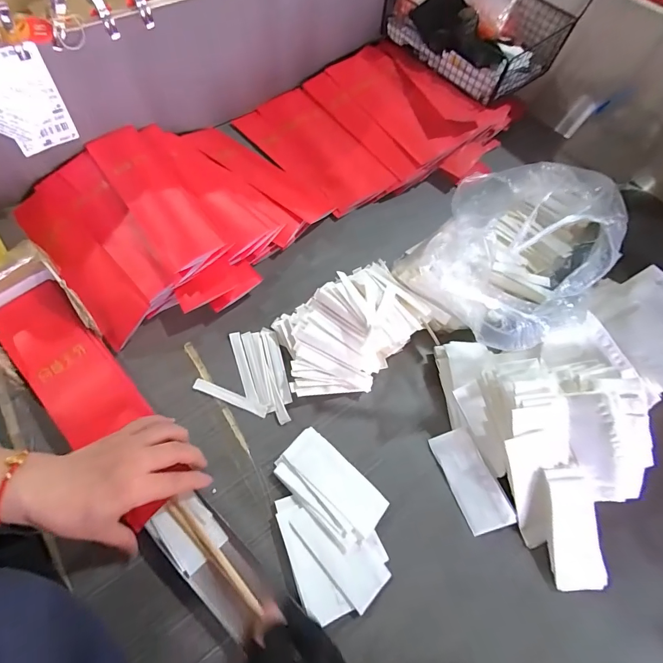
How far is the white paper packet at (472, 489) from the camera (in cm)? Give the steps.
Opposite edges: (448, 432), (498, 530)
Physical span ≈ 11.7 cm
Apparent span = √((498 − 448)² + (530 − 432)²) = 110 px
Focal length ≈ 380 px
Distance from the camera = focal length × physical span ÷ apparent span = 380 × 11.7 ÷ 110 = 40.4 cm
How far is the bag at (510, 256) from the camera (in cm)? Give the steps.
Opposite edges: (607, 178), (477, 341)
Physical span ≈ 25.2 cm
Apparent span = √((607 − 477)² + (341 − 178)²) = 208 px
Distance from the camera = focal length × physical span ÷ apparent span = 380 × 25.2 ÷ 208 = 46.0 cm
